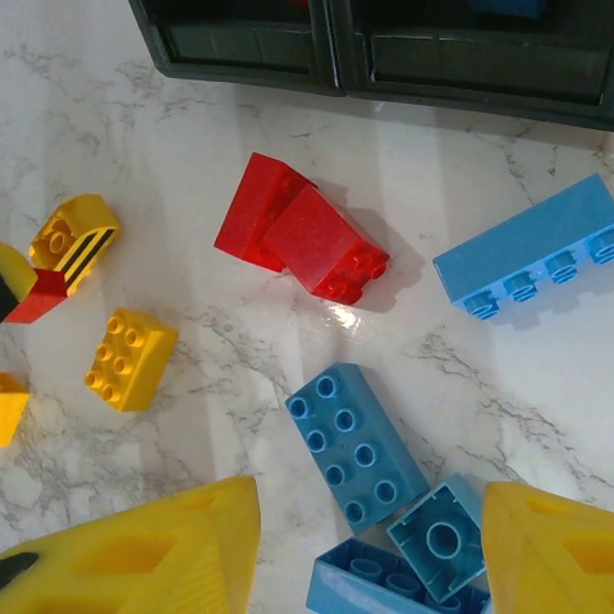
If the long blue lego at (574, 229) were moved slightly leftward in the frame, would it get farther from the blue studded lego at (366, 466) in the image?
No.
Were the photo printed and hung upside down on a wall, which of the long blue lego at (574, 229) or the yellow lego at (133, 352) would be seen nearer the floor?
The long blue lego.
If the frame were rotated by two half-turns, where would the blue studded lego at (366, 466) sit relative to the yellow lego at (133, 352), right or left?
Right.
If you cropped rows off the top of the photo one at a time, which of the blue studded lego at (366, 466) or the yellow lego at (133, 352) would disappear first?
The yellow lego.
